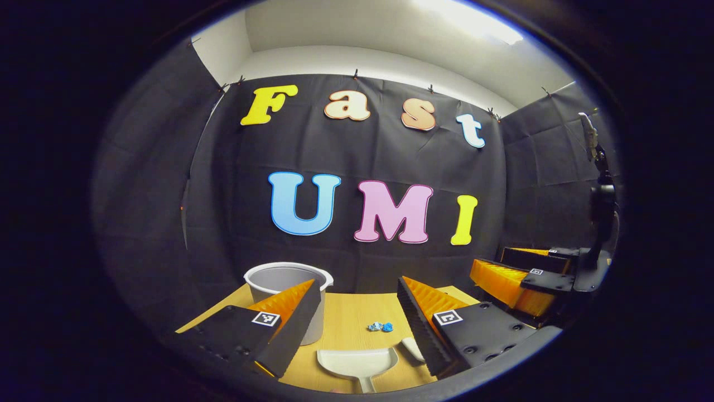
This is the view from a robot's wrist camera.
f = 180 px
[request] From the spot at 445,215, how far is the spot at 374,257?
(1) 150 mm
(2) 596 mm
(3) 376 mm
(4) 238 mm
[reply] (3)
[request] how far between the spot at 286,76 and the spot at 348,199
(1) 1238 mm
(2) 800 mm
(3) 2964 mm
(4) 1915 mm
[reply] (2)
[request] The spot at 445,215 is how far from the camera?
(1) 722 mm
(2) 1533 mm
[reply] (1)
[request] The spot at 348,199 is how far from the camera?
(1) 682 mm
(2) 1422 mm
[reply] (1)
[request] Depth to the spot at 414,206, please.
(1) 1343 mm
(2) 698 mm
(3) 2585 mm
(4) 4976 mm
[reply] (2)
[request] How far is the spot at 286,76 from where the picture was taken?
(1) 905 mm
(2) 643 mm
[reply] (2)
[request] what is distance of the spot at 277,243 to the camera
(1) 140 mm
(2) 1411 mm
(3) 302 mm
(4) 653 mm
[reply] (4)
